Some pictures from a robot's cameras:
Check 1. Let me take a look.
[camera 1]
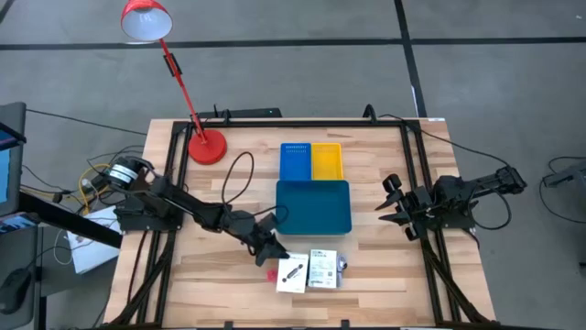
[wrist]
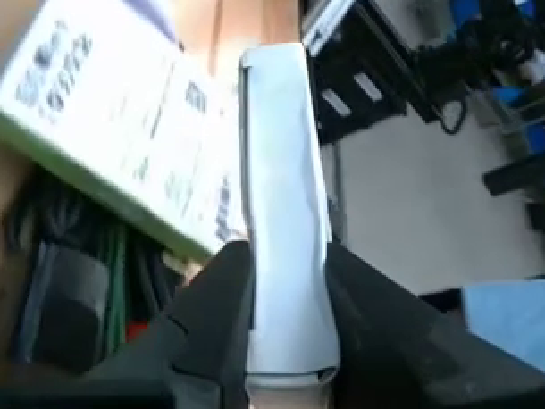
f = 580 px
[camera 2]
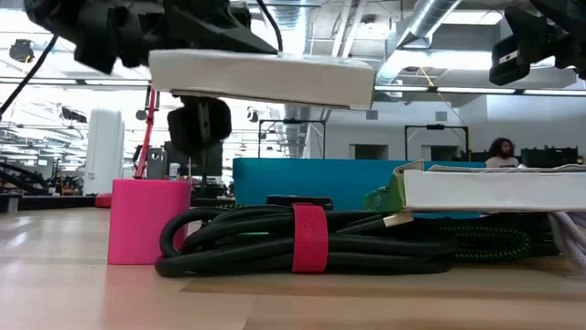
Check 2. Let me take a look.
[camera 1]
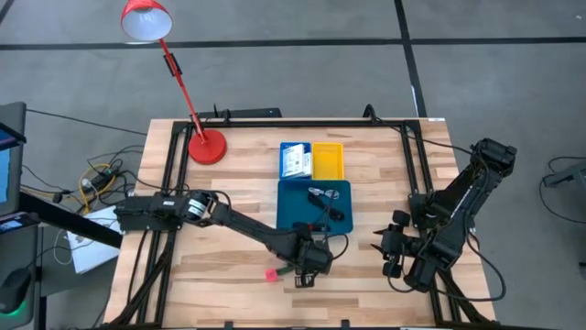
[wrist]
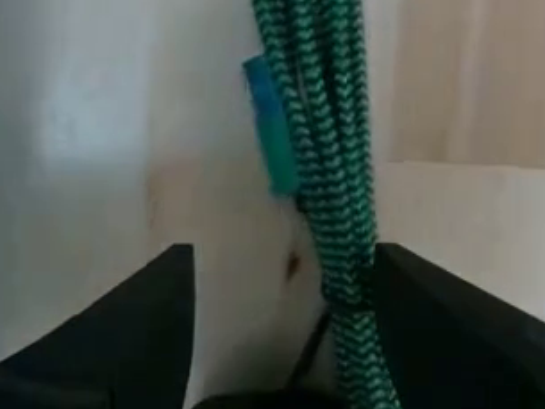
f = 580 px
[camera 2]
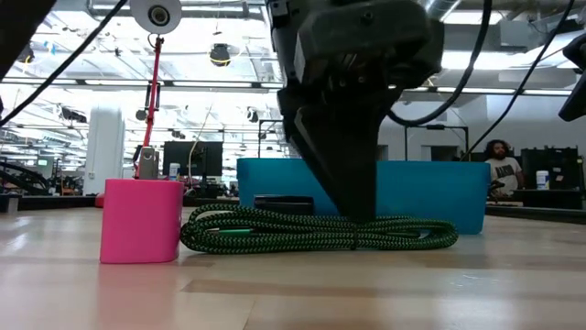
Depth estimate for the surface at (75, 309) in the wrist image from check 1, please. roughly 18.1 cm
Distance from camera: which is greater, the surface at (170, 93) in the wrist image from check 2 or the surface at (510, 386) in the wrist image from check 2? the surface at (170, 93) in the wrist image from check 2
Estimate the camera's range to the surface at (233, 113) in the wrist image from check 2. roughly 12.5 cm
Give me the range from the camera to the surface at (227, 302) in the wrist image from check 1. roughly 7.9 cm
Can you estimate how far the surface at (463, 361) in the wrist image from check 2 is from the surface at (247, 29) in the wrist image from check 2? roughly 8.0 cm
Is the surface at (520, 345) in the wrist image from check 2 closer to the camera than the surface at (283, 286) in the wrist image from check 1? yes
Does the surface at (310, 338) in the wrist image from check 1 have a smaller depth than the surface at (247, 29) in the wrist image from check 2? yes
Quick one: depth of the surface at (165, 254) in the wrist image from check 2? roughly 9.9 cm
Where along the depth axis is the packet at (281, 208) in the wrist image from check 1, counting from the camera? roughly 10.4 cm
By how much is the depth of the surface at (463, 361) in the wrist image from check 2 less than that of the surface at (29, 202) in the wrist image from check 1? 13.0 cm
